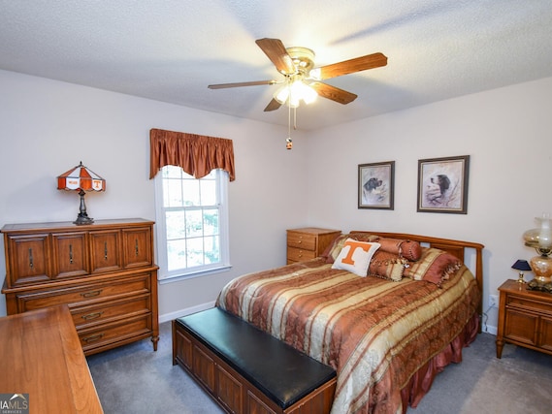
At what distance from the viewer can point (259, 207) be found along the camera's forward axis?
4.18 meters

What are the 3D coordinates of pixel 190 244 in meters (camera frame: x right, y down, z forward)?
(-1.08, 0.48, 3.61)

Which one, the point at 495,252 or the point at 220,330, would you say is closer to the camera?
the point at 220,330

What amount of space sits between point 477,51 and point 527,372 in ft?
8.64

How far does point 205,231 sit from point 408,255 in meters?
2.44

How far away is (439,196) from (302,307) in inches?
89.2

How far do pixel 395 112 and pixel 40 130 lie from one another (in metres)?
3.86

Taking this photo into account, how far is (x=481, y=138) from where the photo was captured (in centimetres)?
301

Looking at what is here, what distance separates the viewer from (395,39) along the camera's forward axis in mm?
1942

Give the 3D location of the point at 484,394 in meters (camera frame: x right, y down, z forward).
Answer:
(1.57, 1.41, 2.13)

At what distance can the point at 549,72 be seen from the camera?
248 centimetres

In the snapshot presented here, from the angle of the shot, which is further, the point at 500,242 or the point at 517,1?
the point at 500,242

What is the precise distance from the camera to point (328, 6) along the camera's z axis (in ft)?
5.27

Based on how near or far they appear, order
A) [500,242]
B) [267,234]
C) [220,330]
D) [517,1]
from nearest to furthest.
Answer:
[517,1]
[220,330]
[500,242]
[267,234]

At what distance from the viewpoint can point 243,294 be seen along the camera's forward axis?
254 centimetres

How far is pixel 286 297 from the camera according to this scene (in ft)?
7.46

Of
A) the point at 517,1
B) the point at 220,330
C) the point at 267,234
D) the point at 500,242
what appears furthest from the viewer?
the point at 267,234

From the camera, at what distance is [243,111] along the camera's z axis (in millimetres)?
3630

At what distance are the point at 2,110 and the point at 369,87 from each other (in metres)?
3.29

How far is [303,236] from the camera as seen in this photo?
4205 mm

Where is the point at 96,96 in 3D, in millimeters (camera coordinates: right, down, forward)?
(-1793, -1104, 2852)

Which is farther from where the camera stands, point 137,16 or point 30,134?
point 30,134

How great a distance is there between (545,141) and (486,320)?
1.90 meters
